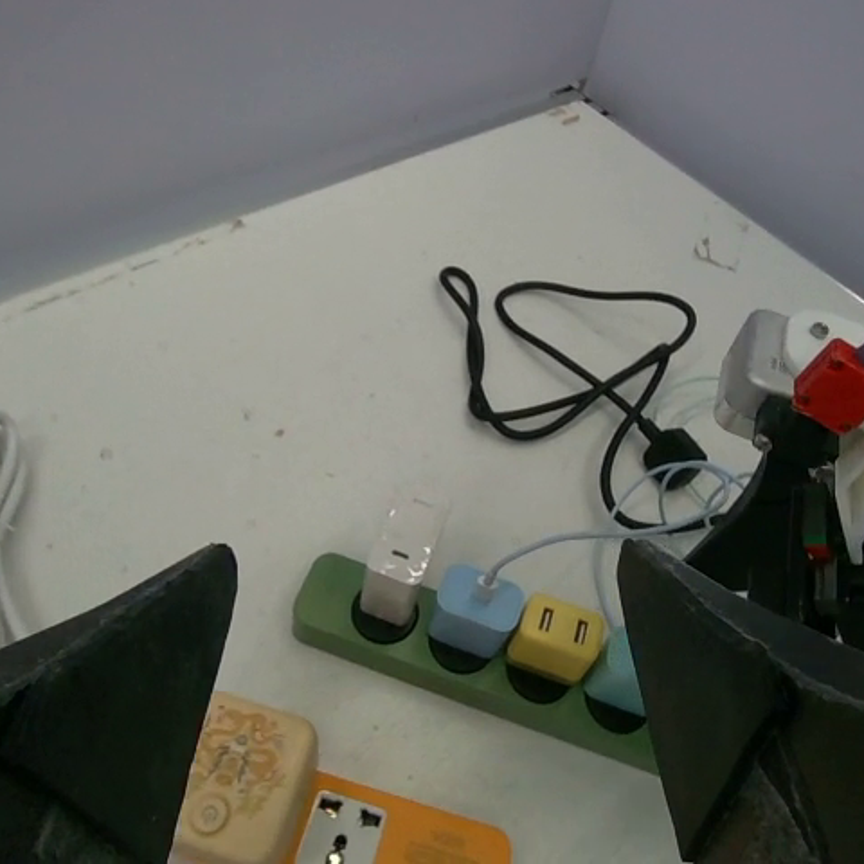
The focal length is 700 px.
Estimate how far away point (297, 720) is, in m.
0.29
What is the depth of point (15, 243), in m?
0.51
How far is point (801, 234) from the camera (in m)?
0.75
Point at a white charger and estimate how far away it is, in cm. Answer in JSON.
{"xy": [396, 562], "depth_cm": 34.0}
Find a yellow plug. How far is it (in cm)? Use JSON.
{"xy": [557, 643], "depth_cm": 34.0}
